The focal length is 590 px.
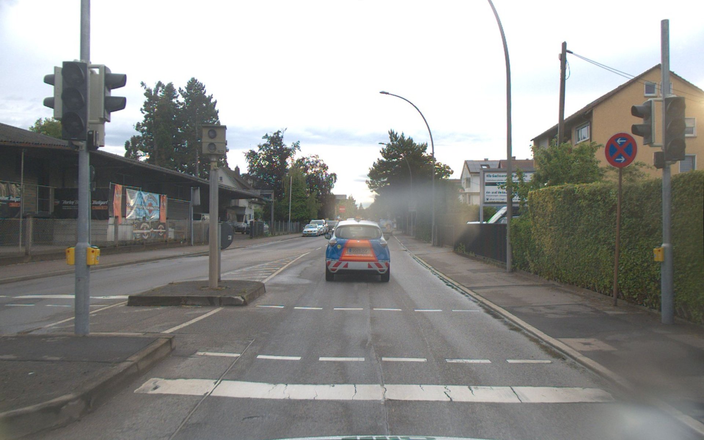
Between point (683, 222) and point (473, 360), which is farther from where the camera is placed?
point (683, 222)

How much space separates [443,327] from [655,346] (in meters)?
2.84

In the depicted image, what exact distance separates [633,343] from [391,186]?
220ft

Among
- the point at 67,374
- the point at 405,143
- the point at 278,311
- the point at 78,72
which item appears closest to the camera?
the point at 67,374

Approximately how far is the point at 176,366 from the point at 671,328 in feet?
21.9

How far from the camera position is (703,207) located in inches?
318

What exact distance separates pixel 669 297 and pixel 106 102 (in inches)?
313

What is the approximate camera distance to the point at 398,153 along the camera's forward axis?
248ft

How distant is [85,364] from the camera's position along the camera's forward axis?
5.40m

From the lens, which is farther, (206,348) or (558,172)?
(558,172)

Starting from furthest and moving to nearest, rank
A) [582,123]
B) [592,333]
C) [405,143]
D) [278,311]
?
[405,143]
[582,123]
[278,311]
[592,333]

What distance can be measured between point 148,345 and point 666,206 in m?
7.39

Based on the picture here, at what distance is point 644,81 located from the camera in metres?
43.3

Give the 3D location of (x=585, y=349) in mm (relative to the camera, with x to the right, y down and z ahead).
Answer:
(2738, 1529, 7133)

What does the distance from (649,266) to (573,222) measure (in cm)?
313

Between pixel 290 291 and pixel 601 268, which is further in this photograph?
pixel 290 291

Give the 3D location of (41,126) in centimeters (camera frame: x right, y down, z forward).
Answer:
(-3962, -1080, 7431)

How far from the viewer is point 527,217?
17.0 m

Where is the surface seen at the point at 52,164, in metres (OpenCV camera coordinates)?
(-15.18, -2.48, 29.44)

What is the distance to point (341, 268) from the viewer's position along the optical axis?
14.7 meters

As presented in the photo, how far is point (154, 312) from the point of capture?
9.87m

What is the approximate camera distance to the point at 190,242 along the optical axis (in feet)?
123

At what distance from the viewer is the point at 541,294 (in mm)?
12347
